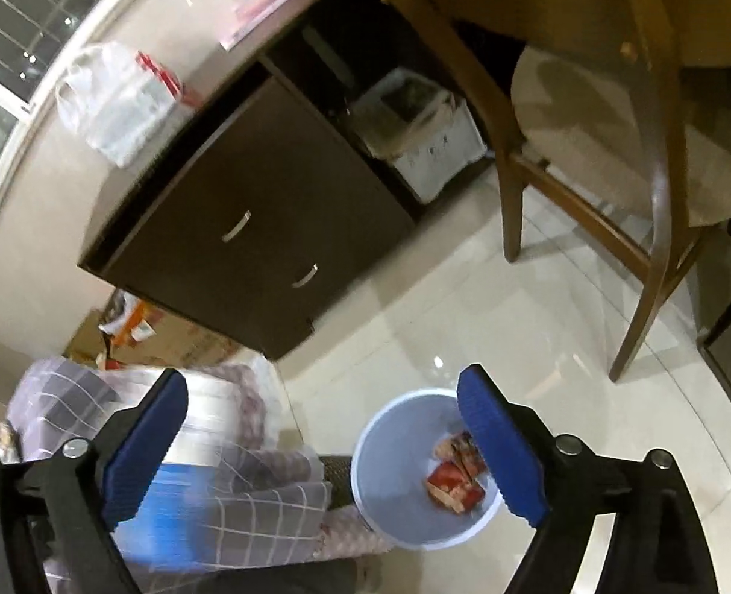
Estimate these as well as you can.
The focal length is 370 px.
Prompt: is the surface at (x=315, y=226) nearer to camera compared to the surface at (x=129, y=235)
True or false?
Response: False.

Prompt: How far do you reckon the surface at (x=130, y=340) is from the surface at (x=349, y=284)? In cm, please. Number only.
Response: 71.1

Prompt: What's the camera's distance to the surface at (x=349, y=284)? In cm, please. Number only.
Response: 104.9

